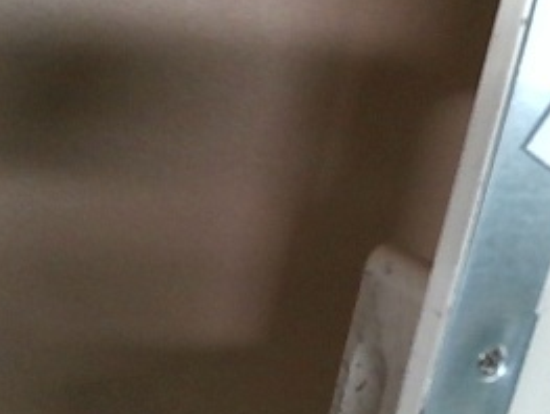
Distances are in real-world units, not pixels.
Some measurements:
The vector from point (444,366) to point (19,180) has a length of 11 centimeters.
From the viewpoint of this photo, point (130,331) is 21 centimeters away.
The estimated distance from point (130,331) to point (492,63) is 12 centimeters.
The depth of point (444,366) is 13 centimeters.
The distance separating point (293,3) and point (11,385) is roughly 12 centimeters.
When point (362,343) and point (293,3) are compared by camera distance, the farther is point (293,3).
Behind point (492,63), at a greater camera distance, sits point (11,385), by 8 centimeters.
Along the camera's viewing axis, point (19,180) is 20 centimeters out.
